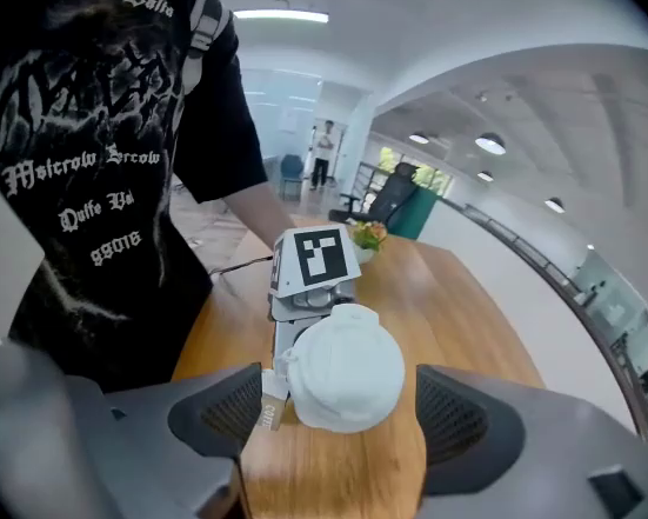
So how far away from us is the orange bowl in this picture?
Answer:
I can't tell, because I don't see any orange bowl.
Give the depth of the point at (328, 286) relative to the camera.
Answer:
Somewhere near 0.183 metres.
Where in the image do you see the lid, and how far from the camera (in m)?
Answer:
(343, 368), 0.096 metres
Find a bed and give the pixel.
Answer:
The camera can't see the bed from here.
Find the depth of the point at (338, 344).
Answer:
0.108 metres from the camera.
